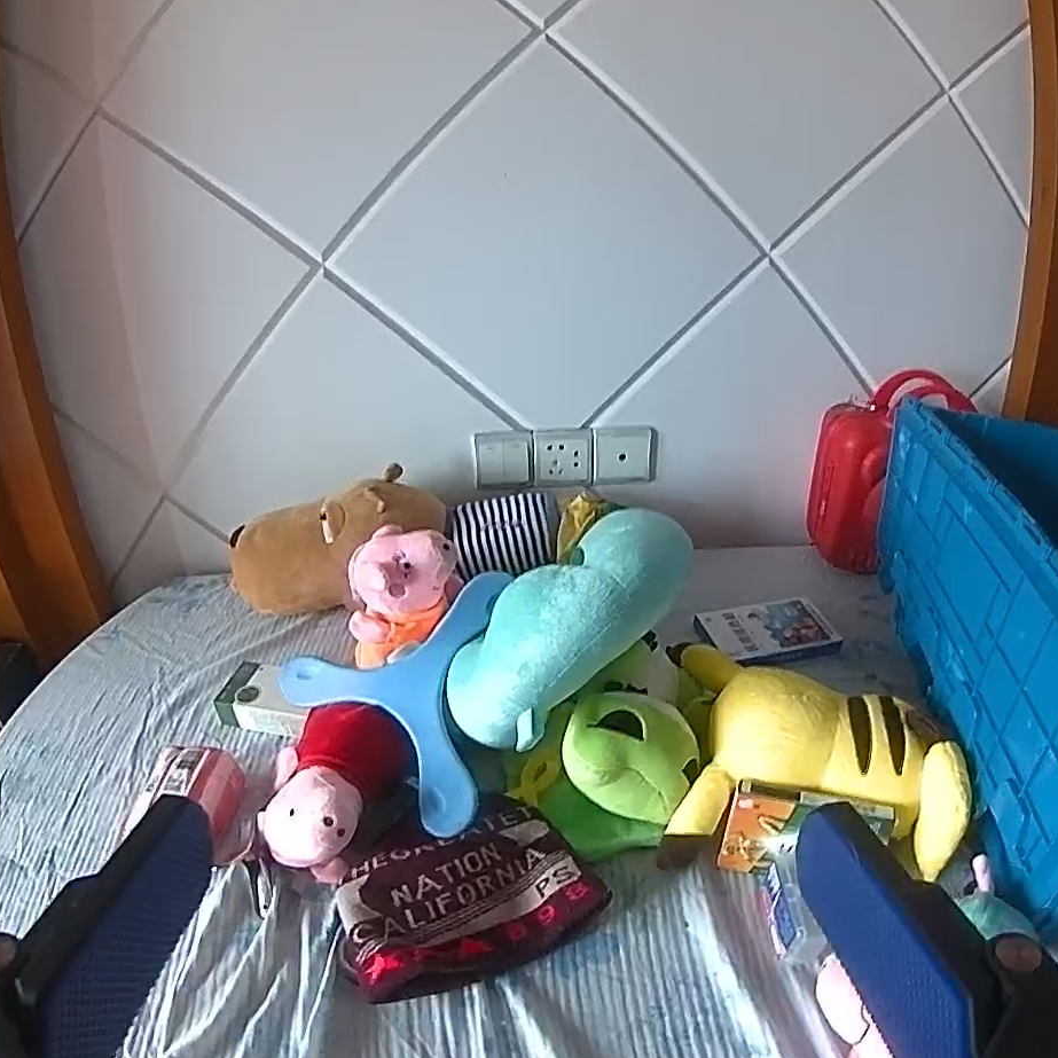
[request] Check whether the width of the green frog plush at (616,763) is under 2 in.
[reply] Nope
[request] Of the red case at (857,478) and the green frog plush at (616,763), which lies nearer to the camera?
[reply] The green frog plush
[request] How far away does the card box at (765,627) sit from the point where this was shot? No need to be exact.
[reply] 83 cm
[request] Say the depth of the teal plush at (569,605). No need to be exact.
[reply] 54 cm
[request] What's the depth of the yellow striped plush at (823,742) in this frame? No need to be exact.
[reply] 55 cm
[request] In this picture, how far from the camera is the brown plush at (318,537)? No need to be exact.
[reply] 89 cm
